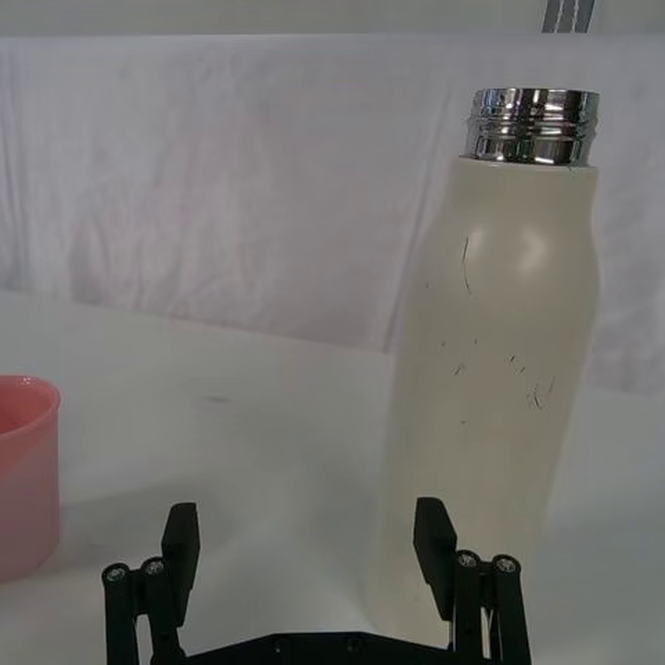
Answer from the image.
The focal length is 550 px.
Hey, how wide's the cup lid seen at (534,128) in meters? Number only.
0.022
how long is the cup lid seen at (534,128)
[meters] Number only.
0.038
